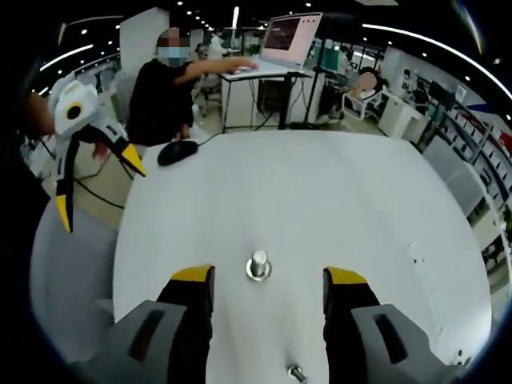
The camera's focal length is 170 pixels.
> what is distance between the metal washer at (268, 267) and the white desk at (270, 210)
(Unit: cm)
10.6
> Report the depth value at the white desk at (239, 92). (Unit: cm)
138.9
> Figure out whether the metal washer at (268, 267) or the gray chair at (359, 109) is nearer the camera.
metal washer
